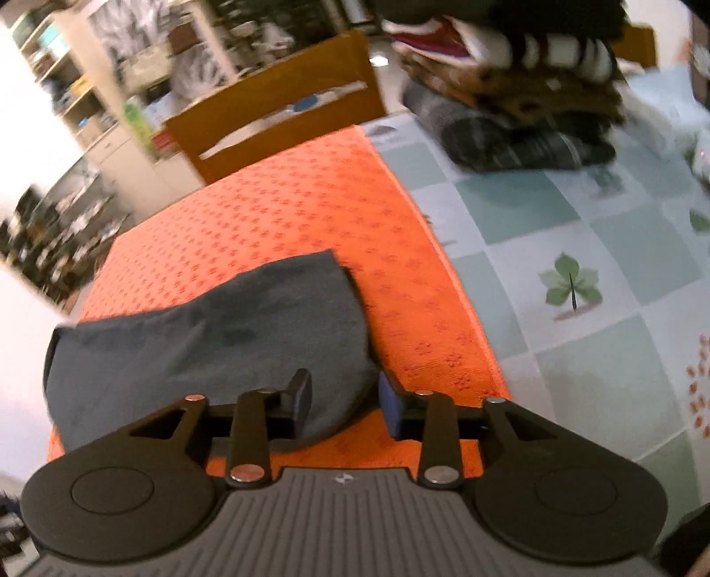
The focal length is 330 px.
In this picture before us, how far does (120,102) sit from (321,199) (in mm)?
2344

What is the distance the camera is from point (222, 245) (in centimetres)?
38.5

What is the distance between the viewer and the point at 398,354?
228mm

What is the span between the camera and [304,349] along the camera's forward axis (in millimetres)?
240

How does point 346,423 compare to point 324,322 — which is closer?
point 346,423

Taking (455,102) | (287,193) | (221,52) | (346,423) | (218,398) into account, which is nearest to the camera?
(346,423)

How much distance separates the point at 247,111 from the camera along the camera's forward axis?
0.56 meters

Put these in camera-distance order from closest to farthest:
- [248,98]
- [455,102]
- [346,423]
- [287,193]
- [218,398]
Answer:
[346,423]
[218,398]
[455,102]
[287,193]
[248,98]

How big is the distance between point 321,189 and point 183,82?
2.31m

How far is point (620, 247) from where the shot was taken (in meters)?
0.23

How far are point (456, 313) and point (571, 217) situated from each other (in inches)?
6.65

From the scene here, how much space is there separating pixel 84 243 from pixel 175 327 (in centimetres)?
275.9

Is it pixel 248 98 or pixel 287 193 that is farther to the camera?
pixel 248 98

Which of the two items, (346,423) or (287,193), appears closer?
(346,423)

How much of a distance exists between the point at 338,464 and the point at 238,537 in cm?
17.2

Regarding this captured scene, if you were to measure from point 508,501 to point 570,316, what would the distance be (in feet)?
0.74

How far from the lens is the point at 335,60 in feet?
1.66

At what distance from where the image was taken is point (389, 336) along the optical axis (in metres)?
0.24

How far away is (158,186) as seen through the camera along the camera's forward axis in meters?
2.07

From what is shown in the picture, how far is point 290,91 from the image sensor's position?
554 millimetres

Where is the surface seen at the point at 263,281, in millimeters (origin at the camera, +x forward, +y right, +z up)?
(275, -71, 14)

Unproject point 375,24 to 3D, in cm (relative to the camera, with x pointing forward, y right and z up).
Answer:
(334.8, 39.5, 375.7)

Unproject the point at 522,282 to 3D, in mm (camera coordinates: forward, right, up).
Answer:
(245, 146, 14)
